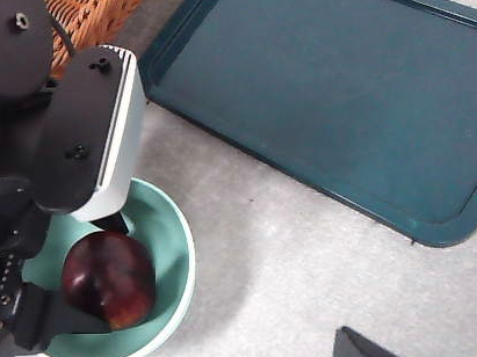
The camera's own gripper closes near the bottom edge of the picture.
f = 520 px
the dark tray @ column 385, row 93 vertical alignment error from the gripper axis, hand camera: 2.3 centimeters up.
the basket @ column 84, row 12 vertical alignment error from the gripper axis, hand camera: 7.5 centimeters up.
lateral correction for the dark tray: Right.
left or right from the gripper to the teal bowl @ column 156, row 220: Left.
the basket depth value: 37.4 centimeters.
